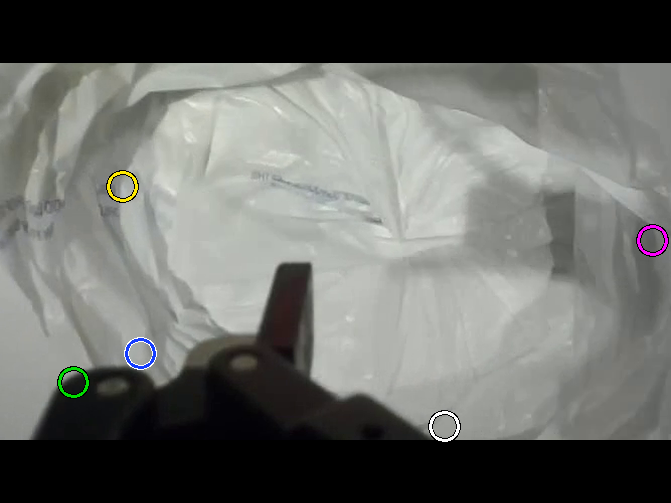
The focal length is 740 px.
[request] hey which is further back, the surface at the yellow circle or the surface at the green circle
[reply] the surface at the yellow circle
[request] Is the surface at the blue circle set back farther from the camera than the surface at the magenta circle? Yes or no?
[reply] yes
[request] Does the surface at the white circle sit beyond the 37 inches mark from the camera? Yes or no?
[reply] no
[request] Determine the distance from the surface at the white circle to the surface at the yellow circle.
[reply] approx. 8.7 inches
